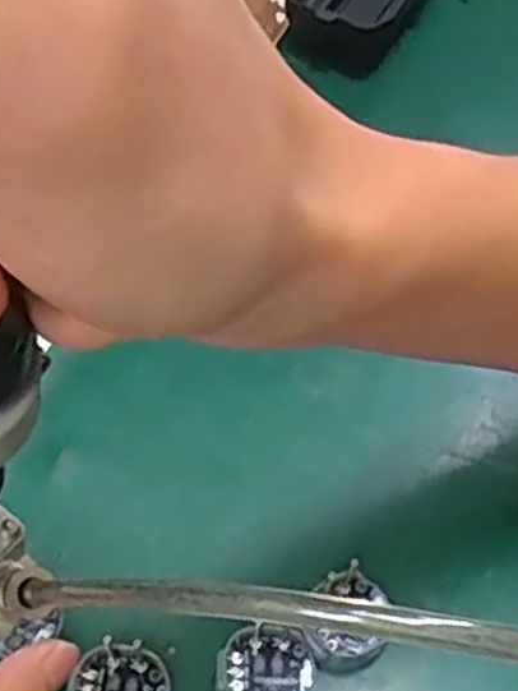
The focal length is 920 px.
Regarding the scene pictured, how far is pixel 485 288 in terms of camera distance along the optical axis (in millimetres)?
171

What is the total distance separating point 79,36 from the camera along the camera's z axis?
0.076 meters

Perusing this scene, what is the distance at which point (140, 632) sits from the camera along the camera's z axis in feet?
0.893

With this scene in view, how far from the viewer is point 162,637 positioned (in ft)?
0.894

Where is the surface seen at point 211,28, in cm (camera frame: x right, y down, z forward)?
(-0.5, -3.2, 9.7)

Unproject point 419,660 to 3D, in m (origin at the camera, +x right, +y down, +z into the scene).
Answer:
(0.048, 0.096, 0.274)

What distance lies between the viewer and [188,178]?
9.4 centimetres

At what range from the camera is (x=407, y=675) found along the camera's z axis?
10.66 inches

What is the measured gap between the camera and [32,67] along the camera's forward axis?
0.074 m

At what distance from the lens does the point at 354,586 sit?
0.277 meters

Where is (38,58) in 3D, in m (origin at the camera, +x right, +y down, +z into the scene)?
(-0.017, -0.022, 0.075)

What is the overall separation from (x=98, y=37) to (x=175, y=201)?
0.020m

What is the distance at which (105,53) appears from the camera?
0.078 m
